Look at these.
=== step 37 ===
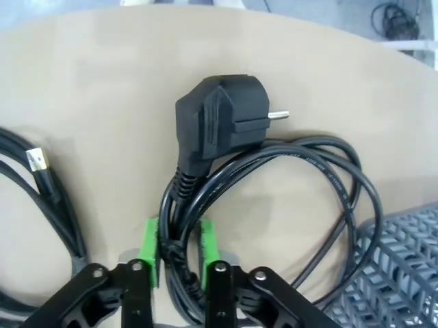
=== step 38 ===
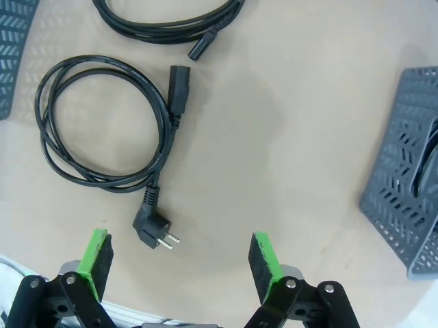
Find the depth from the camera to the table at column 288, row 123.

24.9 centimeters

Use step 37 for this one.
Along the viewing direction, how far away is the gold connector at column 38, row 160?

11.1 centimeters

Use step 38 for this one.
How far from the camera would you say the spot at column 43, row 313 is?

7.0 centimeters

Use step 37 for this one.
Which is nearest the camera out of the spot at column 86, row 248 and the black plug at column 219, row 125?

The black plug at column 219, row 125

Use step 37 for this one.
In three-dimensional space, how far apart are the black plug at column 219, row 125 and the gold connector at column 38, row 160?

10.0 centimeters

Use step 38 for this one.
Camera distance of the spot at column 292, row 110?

24.5 centimeters

